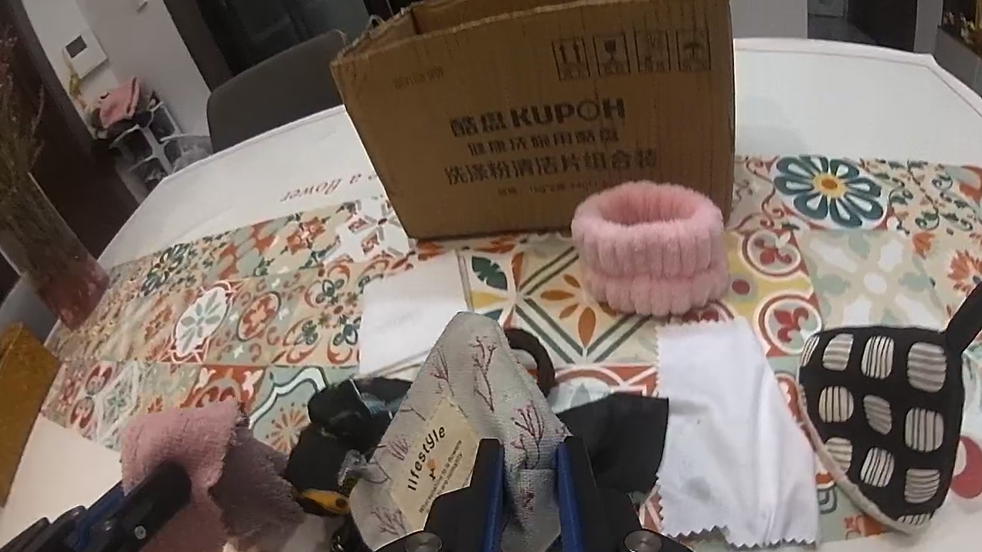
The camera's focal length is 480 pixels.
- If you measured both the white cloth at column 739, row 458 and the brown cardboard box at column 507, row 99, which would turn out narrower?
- the white cloth
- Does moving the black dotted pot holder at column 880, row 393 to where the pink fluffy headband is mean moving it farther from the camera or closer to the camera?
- farther
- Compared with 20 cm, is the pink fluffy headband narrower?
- yep
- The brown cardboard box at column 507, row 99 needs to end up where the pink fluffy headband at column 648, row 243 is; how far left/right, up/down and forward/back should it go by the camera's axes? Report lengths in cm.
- 7.0 cm to the right / 8.3 cm down / 1.4 cm back
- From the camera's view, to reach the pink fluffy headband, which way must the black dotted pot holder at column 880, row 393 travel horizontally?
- left
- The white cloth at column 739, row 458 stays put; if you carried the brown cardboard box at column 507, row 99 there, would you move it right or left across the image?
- right
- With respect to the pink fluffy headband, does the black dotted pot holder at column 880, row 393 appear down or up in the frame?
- down
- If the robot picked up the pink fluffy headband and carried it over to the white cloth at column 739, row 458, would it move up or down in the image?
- down
